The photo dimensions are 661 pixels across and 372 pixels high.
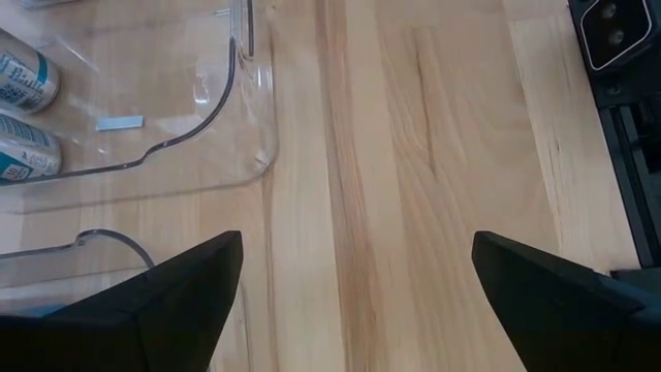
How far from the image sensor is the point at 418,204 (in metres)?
0.222

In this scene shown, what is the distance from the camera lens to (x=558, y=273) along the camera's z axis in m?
0.075

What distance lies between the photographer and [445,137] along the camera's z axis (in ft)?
0.752

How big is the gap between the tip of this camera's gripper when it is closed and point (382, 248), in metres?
0.113

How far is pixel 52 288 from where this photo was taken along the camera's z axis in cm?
23.8

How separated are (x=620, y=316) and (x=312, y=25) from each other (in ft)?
0.847

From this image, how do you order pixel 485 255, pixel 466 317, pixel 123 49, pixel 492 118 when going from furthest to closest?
pixel 123 49
pixel 492 118
pixel 466 317
pixel 485 255

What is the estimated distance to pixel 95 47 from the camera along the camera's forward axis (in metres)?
0.277

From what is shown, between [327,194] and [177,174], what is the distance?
113 millimetres

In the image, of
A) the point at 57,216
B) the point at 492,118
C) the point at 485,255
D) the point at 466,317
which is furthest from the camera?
the point at 57,216

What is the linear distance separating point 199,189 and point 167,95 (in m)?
0.083

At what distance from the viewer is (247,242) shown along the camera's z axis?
0.229 meters

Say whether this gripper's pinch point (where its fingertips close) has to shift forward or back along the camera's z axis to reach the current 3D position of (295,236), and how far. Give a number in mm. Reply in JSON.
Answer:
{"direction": "forward", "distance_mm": 117}

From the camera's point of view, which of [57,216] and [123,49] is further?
[123,49]

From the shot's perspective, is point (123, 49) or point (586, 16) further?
point (123, 49)

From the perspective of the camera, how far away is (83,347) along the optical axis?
0.153 feet

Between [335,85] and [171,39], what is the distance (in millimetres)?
142

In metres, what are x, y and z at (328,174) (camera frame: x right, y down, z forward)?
(-0.003, -0.011, 0.233)

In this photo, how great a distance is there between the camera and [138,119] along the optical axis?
0.258m

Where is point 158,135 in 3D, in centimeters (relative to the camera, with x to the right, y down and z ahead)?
(-13.3, -4.1, 25.4)

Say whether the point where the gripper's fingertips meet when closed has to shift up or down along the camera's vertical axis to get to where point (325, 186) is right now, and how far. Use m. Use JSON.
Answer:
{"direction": "up", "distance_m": 0.021}

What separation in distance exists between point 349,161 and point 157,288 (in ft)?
0.583

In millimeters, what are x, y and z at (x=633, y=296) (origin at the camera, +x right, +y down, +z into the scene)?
(57, 20, 63)

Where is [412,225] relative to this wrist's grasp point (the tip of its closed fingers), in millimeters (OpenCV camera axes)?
(42, 5, 110)

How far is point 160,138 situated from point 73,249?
0.102 m

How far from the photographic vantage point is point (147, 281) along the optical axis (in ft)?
0.227
